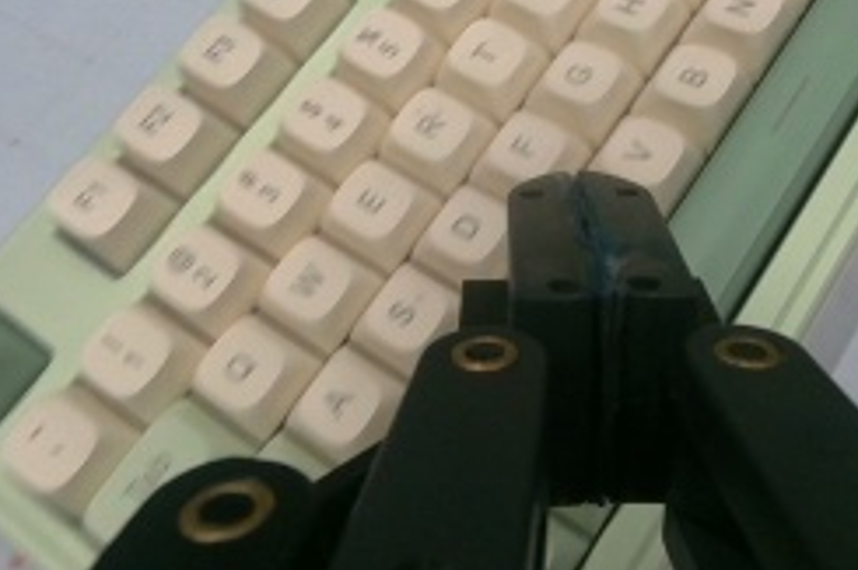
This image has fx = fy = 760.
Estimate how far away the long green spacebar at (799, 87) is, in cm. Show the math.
True span ≈ 1.7 cm
Edge pixels: (771, 69), (848, 118)
Span in pixels = √((848 - 771)² + (118 - 69)²) = 91 px
Depth = focal length · true span / span in pixels = 760 · 1.7 / 91 = 14.2 cm
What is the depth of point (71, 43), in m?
0.21
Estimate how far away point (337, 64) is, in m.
0.15
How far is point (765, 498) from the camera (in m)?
0.06
